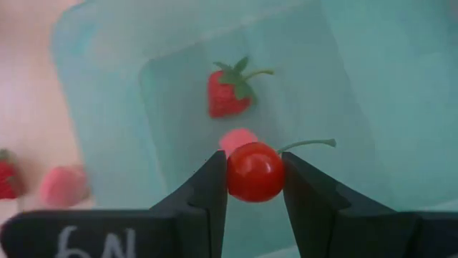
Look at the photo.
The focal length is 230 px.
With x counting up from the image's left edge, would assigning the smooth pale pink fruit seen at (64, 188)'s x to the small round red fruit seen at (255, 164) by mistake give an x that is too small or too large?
Too small.
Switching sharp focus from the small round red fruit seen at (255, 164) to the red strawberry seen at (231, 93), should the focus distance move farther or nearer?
Farther.
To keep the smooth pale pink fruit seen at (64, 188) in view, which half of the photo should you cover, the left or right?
Right.
